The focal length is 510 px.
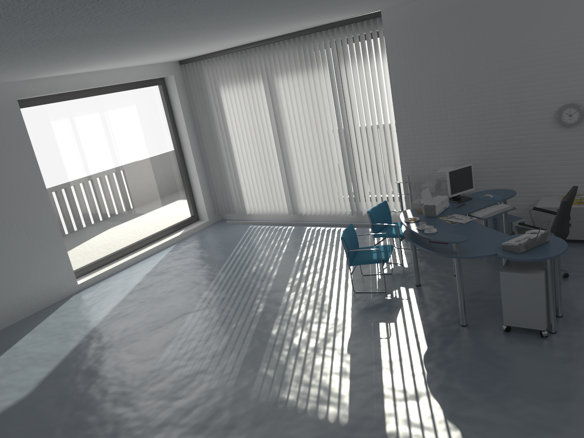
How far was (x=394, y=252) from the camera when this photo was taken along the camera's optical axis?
7003 millimetres

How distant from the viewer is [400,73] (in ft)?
23.5

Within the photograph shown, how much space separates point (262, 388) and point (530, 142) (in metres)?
4.62

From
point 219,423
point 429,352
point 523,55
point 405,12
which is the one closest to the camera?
point 219,423

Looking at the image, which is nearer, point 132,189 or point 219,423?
point 219,423

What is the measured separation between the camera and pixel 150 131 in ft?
30.8

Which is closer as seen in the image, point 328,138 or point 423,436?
point 423,436

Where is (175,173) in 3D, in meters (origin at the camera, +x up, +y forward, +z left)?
(0.89, 9.88, 2.27)

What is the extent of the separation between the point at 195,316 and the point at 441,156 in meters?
4.05

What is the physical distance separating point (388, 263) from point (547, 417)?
3256 mm

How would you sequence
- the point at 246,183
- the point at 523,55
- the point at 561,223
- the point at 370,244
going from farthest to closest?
1. the point at 246,183
2. the point at 370,244
3. the point at 523,55
4. the point at 561,223

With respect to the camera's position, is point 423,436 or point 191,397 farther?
point 191,397

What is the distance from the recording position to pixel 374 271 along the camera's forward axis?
652 centimetres

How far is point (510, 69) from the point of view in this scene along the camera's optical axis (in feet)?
20.9

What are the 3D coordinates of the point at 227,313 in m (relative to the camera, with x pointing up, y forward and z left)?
(-1.15, 6.11, 0.78)

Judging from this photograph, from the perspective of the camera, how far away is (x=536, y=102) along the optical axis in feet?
20.7

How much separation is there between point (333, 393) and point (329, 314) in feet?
4.64

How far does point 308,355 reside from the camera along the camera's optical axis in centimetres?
489

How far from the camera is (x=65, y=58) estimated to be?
5420 mm

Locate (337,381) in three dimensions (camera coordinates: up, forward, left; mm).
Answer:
(-1417, 4402, -395)

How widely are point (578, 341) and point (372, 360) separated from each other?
1.75 m

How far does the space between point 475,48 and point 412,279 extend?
3081 mm

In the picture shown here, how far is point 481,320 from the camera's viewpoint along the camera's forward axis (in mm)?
4914
